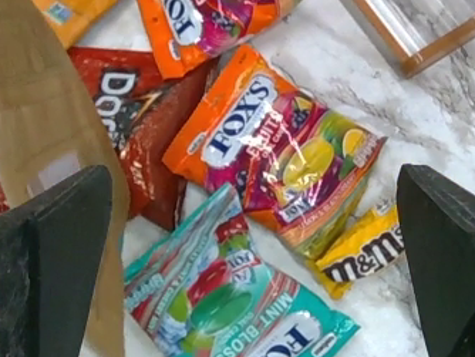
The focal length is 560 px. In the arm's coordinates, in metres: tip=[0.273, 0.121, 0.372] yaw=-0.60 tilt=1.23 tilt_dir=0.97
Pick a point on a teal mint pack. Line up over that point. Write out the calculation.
Teal mint pack: pixel (246, 336)
Spot straight below the gripper: (260, 262)
Offset right in the image: about -0.011 m
Offset up in the image: about -0.055 m
Image right, in the arm's axes = (cos(yaw), sin(yaw)) = (cos(-0.60), sin(-0.60)) = (0.825, -0.565)
Image up, in the arm's axes = (-sin(yaw), cos(yaw)) = (0.565, 0.825)
Move = offset right * image right + offset up * image up = -0.011 * (0.825, -0.565) + (-0.055) * (0.565, 0.825) = (-0.040, -0.039) m
Target = tip + move = (0.273, 0.121) + (-0.040, -0.039) = (0.233, 0.082) m
Distance to move = sqrt((-0.040)^2 + (-0.039)^2) = 0.056 m
Lined up already (within 0.02 m)? 0.056 >= 0.02, so no
